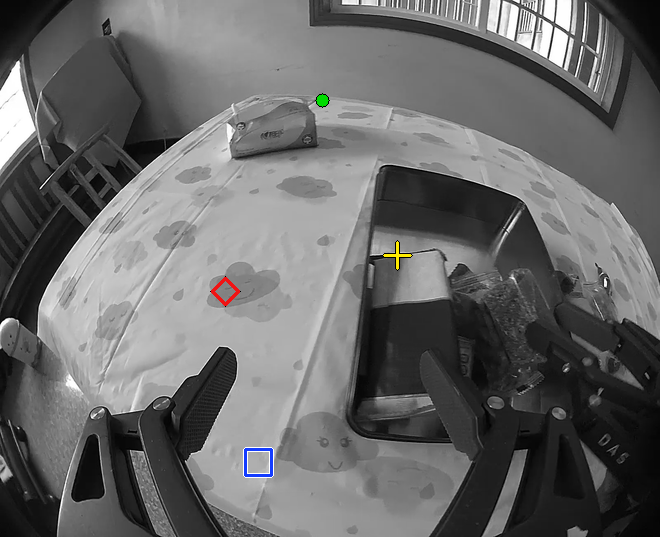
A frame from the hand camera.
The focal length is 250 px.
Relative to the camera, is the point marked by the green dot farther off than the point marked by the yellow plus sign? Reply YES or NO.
YES
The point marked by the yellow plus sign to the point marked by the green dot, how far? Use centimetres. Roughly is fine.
51cm
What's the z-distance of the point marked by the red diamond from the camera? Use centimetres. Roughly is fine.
21cm
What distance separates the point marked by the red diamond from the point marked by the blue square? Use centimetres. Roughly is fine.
14cm
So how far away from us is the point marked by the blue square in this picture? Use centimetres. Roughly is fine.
14cm
